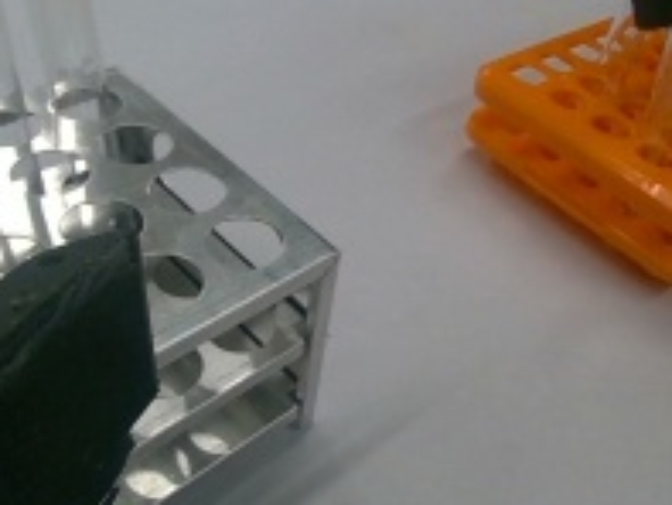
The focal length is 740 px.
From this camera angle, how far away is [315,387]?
222 millimetres

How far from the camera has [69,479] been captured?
7.7cm

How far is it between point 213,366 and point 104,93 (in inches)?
3.43

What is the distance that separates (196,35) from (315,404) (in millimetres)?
241

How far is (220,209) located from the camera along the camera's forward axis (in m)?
0.192

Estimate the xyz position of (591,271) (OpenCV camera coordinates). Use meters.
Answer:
(0.108, 0.008, 0.302)

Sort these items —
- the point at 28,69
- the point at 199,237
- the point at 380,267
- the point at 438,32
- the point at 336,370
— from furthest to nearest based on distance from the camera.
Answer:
the point at 438,32
the point at 28,69
the point at 380,267
the point at 336,370
the point at 199,237

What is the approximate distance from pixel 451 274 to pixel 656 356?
85 millimetres

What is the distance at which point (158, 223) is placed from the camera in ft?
0.611

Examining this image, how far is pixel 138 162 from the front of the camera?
21.0 centimetres

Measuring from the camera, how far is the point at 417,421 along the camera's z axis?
241 mm

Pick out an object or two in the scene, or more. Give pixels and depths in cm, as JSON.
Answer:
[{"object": "rack", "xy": [226, 257], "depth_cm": 18.1}]

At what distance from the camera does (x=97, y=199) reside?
0.190m

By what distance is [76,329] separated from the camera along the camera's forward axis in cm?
7.8

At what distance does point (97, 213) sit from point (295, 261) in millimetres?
49

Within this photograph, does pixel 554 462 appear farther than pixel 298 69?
No

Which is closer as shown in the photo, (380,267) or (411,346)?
(411,346)

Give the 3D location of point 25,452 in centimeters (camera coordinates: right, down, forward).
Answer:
(-2.7, 1.8, 7.0)
